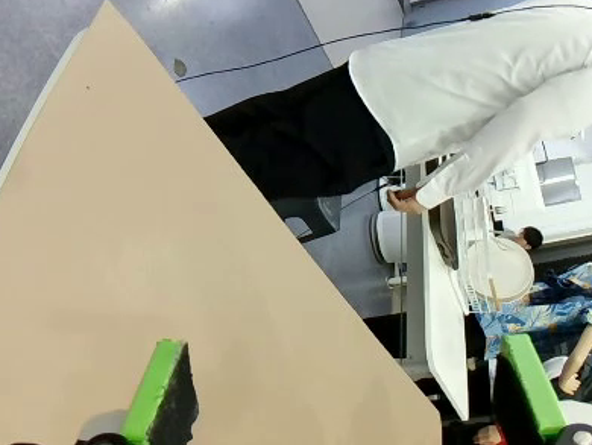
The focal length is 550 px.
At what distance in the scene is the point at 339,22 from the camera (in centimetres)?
386.0

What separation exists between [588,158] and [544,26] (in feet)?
16.396

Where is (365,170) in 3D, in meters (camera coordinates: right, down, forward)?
(0.157, -0.118, 1.248)

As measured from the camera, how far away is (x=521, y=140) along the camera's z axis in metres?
1.080

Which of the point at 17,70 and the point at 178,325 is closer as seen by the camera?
the point at 178,325

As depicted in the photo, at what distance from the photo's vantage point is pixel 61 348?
30.9cm

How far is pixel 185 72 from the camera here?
1.994 metres

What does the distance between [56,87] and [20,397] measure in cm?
19.8

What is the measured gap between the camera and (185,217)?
17.95 inches

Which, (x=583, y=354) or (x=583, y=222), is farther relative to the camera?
(x=583, y=222)

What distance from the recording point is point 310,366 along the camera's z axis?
632 mm

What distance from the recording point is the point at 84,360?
12.81 inches

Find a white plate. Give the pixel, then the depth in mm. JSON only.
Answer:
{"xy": [503, 271], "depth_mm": 1946}

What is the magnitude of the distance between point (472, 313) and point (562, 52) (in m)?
1.294

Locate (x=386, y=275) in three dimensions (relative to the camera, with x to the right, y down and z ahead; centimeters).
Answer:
(59.6, 35.6, 362.0)

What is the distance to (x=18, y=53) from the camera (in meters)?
1.256

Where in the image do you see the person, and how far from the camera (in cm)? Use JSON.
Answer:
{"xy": [491, 99], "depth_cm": 109.6}

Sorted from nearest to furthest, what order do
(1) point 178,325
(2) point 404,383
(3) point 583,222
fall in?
(1) point 178,325, (2) point 404,383, (3) point 583,222

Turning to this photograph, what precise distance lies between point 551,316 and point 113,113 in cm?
216.8
